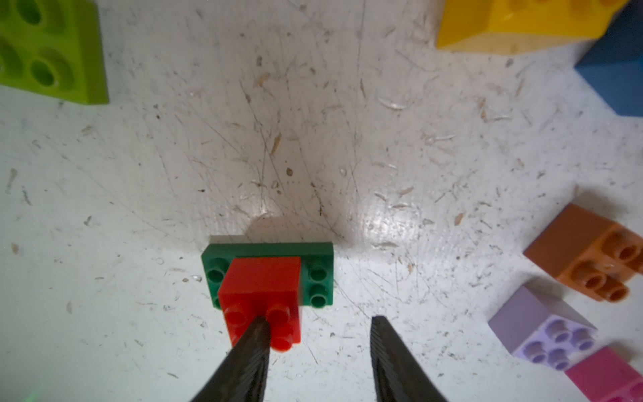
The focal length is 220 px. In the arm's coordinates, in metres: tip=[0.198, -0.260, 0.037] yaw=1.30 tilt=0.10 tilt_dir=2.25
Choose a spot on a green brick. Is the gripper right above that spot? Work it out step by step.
Green brick: pixel (315, 253)
Where the gripper would land: (318, 297)
Error right in the image ≈ -0.001 m
Error up in the image ≈ 0.022 m
Image right, in the arm's axes = (cos(yaw), sin(yaw)) = (cos(1.30), sin(1.30)) = (0.267, 0.964)
Image up, in the arm's axes = (-sin(yaw), cos(yaw)) = (-0.964, 0.267)
Move = error right × image right + error up × image up = -0.001 × (0.267, 0.964) + 0.022 × (-0.964, 0.267) = (-0.021, 0.005) m
New position = tip + move = (0.198, -0.260) + (-0.021, 0.005) = (0.177, -0.255) m
Length of the move = √((-0.021)² + 0.005²) = 0.022 m
Lined up (within 0.02 m)? 0.022 ≥ 0.02, so no
